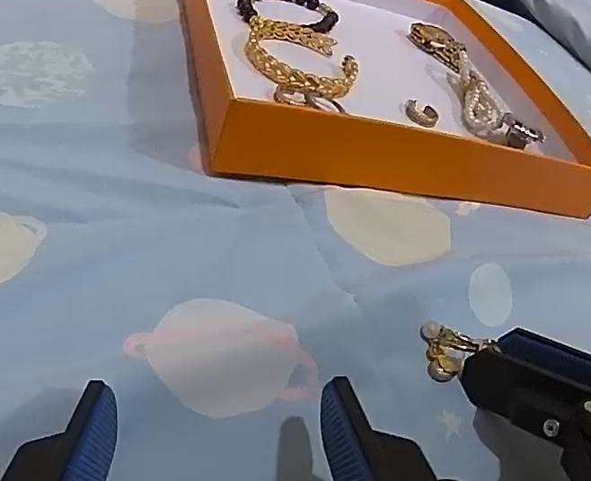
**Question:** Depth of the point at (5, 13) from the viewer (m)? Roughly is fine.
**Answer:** 0.23 m

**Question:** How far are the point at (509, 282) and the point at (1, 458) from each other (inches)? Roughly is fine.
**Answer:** 8 in

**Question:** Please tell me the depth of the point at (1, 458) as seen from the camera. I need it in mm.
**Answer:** 110 mm

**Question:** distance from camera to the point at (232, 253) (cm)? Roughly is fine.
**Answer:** 18 cm

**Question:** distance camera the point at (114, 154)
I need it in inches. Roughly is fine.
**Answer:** 7 in

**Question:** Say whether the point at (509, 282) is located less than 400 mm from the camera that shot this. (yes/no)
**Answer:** Yes

